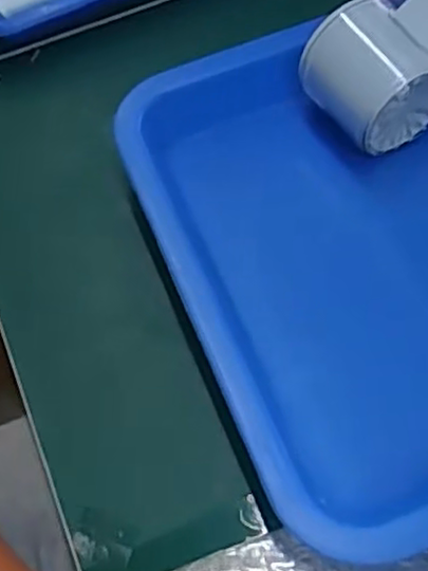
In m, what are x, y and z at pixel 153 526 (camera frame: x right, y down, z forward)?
(-0.026, 0.101, 0.300)

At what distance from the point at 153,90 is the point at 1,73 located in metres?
0.12

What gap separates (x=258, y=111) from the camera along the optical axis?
15.56 inches

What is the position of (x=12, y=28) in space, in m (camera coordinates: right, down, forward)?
(-0.118, -0.149, 0.421)

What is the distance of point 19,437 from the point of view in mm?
518

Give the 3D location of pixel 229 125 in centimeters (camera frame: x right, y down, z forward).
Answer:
(0.8, -8.7, 39.4)

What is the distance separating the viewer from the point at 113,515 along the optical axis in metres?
0.30

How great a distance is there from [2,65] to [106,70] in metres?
0.06

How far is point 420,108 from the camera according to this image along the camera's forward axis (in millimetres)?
361

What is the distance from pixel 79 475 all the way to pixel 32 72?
244 mm

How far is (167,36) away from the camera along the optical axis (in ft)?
1.52

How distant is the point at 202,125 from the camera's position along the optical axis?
1.277ft

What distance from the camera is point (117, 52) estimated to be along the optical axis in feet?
1.47

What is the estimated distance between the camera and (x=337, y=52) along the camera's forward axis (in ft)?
1.17

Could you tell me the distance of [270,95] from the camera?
0.39m
